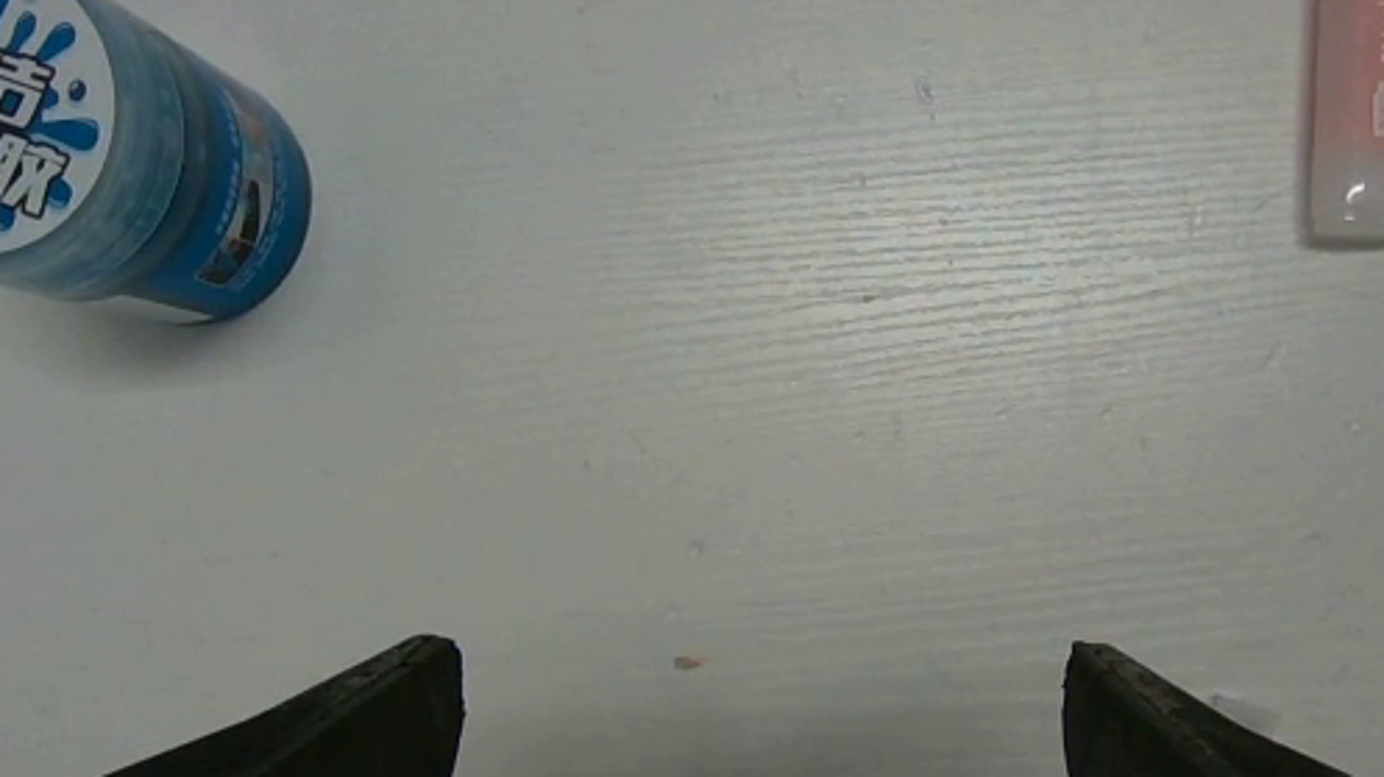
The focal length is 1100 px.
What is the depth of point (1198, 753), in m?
0.10
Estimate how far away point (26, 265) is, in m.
0.21
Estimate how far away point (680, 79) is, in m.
0.27
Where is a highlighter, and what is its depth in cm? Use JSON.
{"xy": [1368, 87], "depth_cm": 24.7}
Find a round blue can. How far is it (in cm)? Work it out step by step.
Position in the image: (101, 162)
Edges: (82, 298), (129, 15)
Size in the image = √((129 − 82)² + (298 − 15)²) = 287 px
True size ≈ 5.8 cm
Distance = focal length × true size ÷ size in the image = 1100 × 5.8 ÷ 287 = 22.2 cm
